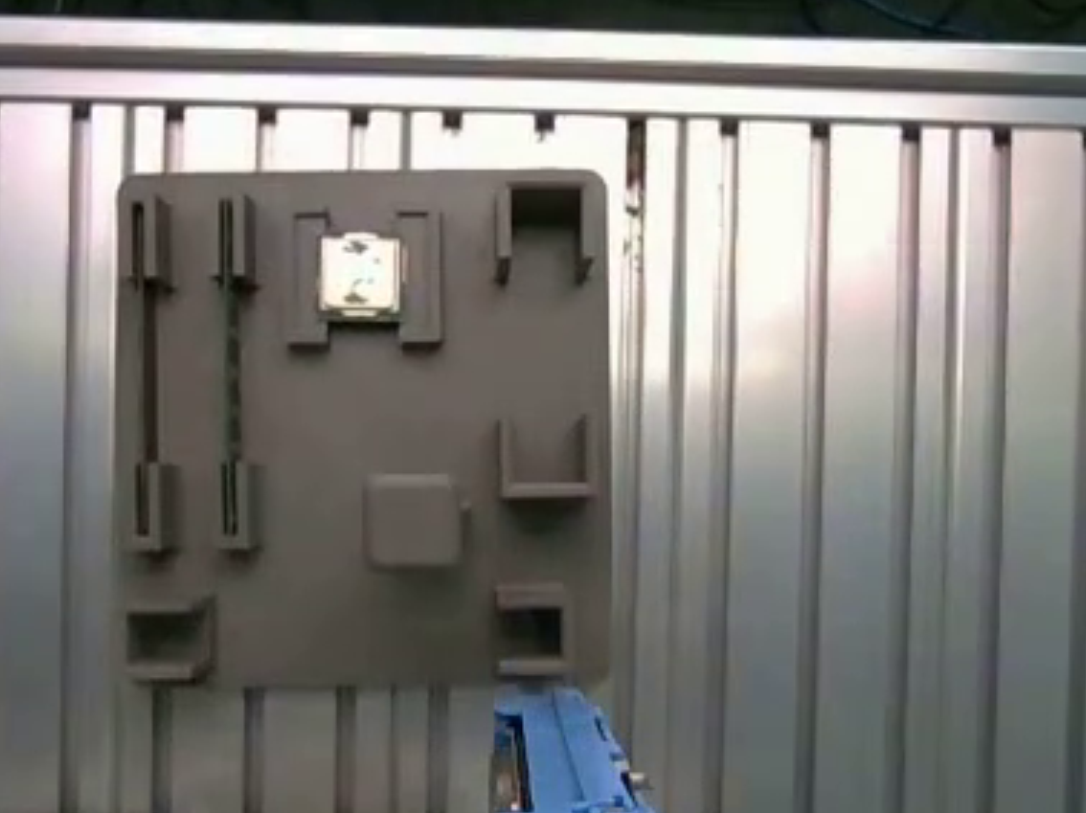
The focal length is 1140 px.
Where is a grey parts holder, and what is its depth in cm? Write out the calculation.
Location: (397, 374)
Opposite edges: (363, 173), (363, 685)
Size in pixels = 685 - 173 = 512 px
True size ~ 21.6 cm
Distance from the camera = focal length * true size / size in pixels = 1140 * 21.6 / 512 = 48.1 cm
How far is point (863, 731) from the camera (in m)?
0.495
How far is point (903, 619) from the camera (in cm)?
49.5
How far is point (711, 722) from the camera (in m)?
0.494
